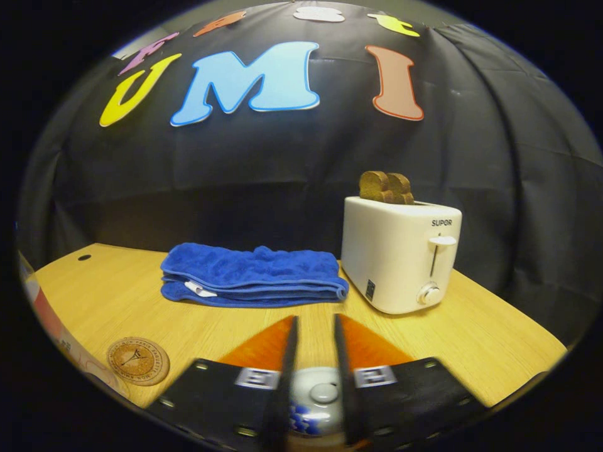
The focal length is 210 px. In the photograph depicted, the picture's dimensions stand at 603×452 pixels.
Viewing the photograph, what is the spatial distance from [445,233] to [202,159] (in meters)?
0.454

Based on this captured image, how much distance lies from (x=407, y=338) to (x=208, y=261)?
0.347 m

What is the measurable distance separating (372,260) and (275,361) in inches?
8.31

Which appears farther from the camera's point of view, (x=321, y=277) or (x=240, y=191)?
(x=240, y=191)

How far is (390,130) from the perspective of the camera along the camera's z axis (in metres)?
0.392

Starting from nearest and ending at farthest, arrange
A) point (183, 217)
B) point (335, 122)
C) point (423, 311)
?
1. point (423, 311)
2. point (335, 122)
3. point (183, 217)

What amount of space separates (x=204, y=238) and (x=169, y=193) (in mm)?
148

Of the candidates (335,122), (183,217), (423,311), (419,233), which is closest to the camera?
(419,233)

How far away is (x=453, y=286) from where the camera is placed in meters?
0.275

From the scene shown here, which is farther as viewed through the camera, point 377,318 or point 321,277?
point 321,277

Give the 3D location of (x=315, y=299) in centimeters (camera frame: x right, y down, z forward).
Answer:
(2.0, 12.0, 27.3)

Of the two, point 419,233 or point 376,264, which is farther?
point 376,264

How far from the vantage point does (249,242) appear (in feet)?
1.390

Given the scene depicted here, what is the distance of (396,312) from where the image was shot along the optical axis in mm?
220

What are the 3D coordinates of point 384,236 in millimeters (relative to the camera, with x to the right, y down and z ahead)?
(98, 15, 224)

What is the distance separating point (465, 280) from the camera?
0.940ft

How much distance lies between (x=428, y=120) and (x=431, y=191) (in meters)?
0.230

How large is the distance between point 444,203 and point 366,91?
1.249ft

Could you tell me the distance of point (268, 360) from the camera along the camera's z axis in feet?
0.245

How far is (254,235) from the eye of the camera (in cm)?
42.1

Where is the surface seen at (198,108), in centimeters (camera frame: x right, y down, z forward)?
(-23.9, -30.5, 34.0)

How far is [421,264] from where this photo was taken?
0.666 feet

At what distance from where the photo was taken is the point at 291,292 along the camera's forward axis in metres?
0.269
